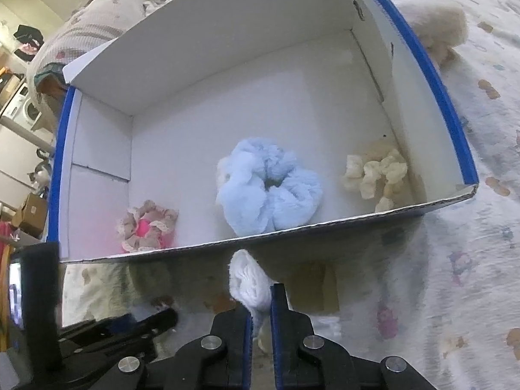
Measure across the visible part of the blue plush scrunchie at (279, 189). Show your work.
True size ≈ 7.8 cm
Edges: (217, 192), (317, 175)
Size in pixels = √((317 - 217)² + (192 - 175)²) = 101 px
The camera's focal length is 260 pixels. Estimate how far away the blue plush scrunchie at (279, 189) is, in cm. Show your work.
Distance from the camera = focal length × true size / size in pixels = 260 × 7.8 / 101 = 20.1 cm
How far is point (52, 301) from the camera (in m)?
0.116
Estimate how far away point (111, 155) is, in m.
0.301
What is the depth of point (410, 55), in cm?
10.5
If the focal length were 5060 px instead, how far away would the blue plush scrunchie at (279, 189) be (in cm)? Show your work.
Distance from the camera = focal length × true size / size in pixels = 5060 × 7.8 / 101 = 390.8 cm
